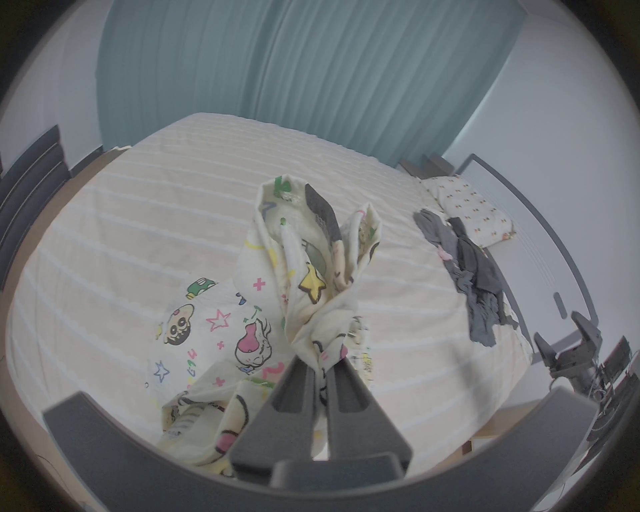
Along the viewing axis, the spot at pixel (430, 115) lies beyond the spot at pixel (404, 230) by 47 centimetres.
In this image, the depth of the spot at pixel (432, 372) is roughly 28 centimetres.
The z-distance from the camera to the spot at pixel (310, 106) is 100 centimetres.
Comparing the spot at pixel (403, 278) with the spot at pixel (426, 366), the object at greater depth is the spot at pixel (403, 278).
The photo places the spot at pixel (327, 191) at a depth of 55 centimetres.
